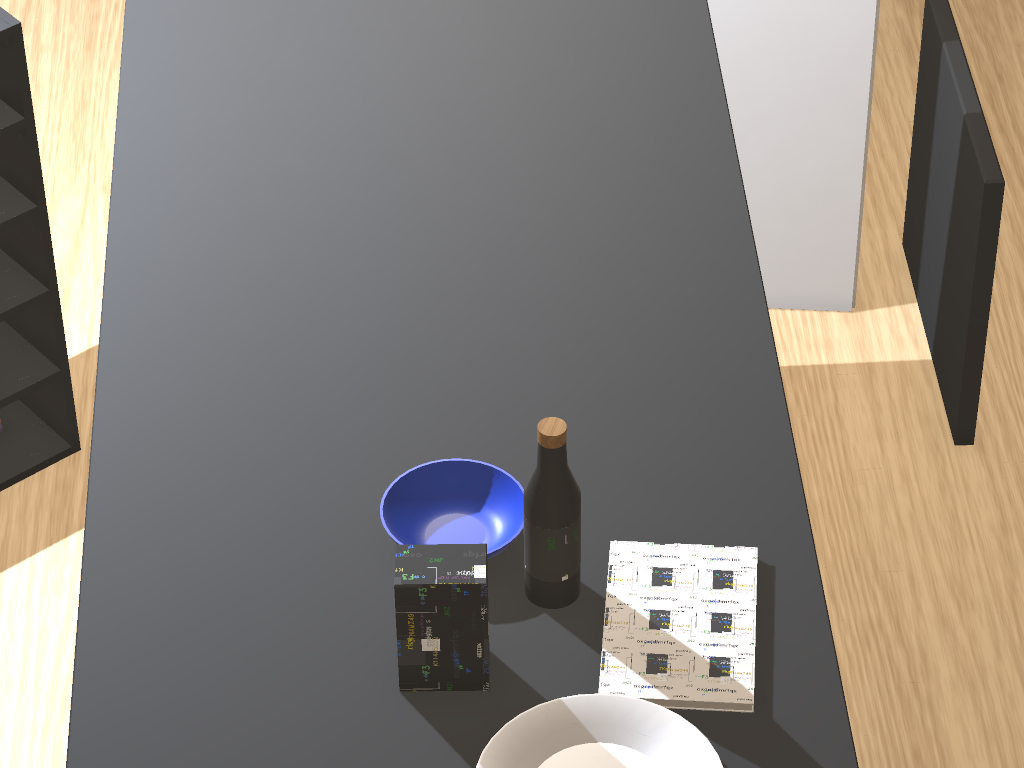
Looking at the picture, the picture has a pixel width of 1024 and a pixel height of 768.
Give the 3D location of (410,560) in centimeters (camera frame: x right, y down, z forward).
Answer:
(-10.2, 17.8, 297.7)

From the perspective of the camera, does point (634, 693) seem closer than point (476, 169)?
Yes

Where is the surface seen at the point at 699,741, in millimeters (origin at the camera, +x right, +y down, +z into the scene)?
(188, 359, 2968)

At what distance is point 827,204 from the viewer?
480.2cm

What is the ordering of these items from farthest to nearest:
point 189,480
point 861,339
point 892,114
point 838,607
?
1. point 892,114
2. point 861,339
3. point 838,607
4. point 189,480

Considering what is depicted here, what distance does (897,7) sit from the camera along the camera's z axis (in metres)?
5.650

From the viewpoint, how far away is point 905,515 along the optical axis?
4562mm

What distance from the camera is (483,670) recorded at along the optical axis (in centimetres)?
303.0

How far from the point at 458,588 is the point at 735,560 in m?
0.367

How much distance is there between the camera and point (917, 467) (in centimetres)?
464.6

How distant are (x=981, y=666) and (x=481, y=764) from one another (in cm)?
154.3

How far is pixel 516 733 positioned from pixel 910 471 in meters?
1.783

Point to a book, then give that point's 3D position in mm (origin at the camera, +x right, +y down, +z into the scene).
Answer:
(681,625), at (178, 253, 3101)

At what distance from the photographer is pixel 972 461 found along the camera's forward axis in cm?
465.5

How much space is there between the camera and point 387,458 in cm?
332.7

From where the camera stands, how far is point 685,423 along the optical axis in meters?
3.368

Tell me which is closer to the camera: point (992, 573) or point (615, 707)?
point (615, 707)

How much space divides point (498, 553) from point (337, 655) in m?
0.211

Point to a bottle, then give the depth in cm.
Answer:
[552, 523], 306.0 cm
